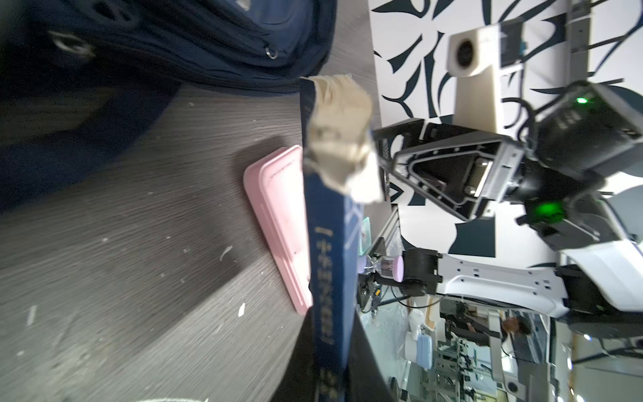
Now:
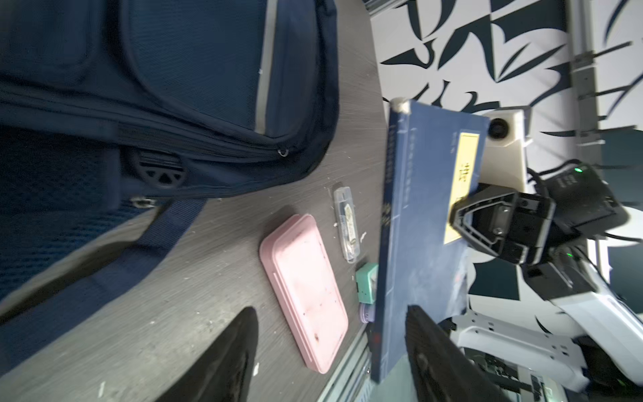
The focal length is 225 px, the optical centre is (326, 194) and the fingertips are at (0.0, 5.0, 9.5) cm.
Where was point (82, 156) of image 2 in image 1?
out of view
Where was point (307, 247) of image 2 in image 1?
[297, 181]
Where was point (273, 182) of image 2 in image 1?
[257, 82]
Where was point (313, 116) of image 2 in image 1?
[307, 20]
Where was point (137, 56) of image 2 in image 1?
out of view
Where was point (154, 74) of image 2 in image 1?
out of view
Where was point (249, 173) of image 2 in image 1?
[226, 61]
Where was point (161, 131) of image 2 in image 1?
out of view
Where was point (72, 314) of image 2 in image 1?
out of view
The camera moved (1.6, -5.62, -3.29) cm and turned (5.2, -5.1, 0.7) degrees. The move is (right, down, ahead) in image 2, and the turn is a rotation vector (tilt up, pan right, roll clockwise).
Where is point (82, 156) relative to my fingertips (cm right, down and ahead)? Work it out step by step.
Match in image 1: out of view, so can't triangulate
Estimated depth ≈ 12.5 cm
Right of the camera = (x - centre x) · depth / focal length = (82 - 326) · 12.5 / 225 = -13.6 cm
Down from the camera = (y - centre y) · depth / focal length = (156 - 194) · 12.5 / 225 = -2.1 cm
Offset = (right, down, depth) - fingertips = (-13.6, -2.1, 12.5) - (0.0, 5.0, 9.5) = (-13.6, -7.1, 3.0) cm
Is that point where the fingertips would close? no
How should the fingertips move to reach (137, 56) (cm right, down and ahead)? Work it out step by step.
Match in image 1: out of view, so can't triangulate
Estimated depth ≈ 14.2 cm
Right of the camera ≈ -12.0 cm
Down from the camera ≈ -8.2 cm
Offset = (right, down, depth) - fingertips = (-12.0, -8.2, 14.2) - (0.0, 5.0, 9.5) = (-12.0, -13.2, 4.7) cm
Is that point where the fingertips would close? no
